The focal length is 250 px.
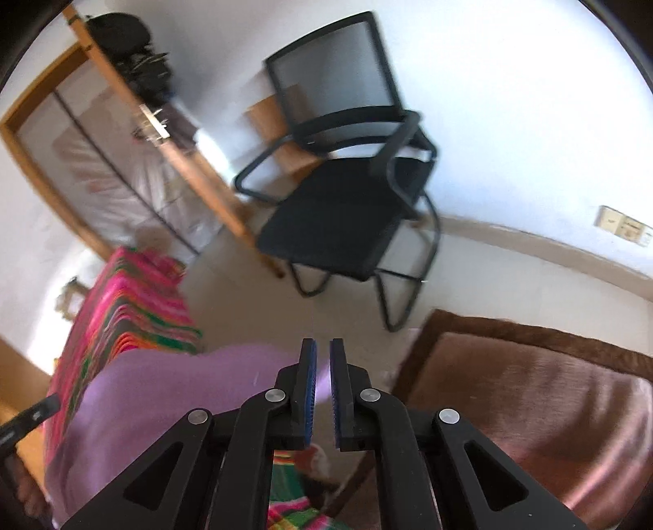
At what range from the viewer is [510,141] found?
486mm

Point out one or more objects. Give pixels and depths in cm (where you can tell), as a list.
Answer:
- black mesh office chair (347, 204)
- brown plush blanket (531, 391)
- pale tiled floor (510, 277): 71.1 cm

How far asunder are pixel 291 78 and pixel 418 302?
2.876 ft

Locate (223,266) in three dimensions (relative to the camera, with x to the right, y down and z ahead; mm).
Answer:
(-672, -82, 1548)

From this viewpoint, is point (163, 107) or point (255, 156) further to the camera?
point (255, 156)

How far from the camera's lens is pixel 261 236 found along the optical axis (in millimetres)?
763

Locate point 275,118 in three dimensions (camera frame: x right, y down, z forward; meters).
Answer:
(-0.210, -0.667, 0.874)

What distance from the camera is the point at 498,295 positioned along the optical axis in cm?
70.8

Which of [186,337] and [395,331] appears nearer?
[186,337]

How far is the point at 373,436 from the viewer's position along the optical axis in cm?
6.0

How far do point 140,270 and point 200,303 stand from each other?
1071 mm

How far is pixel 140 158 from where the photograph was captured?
1257mm

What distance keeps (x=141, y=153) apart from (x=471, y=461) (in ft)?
6.672

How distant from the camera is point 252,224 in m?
1.670

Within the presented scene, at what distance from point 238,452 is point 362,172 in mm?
780

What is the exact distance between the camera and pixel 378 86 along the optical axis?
504mm

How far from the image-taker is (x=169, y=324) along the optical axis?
1.039 feet

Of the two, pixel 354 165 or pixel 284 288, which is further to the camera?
pixel 284 288
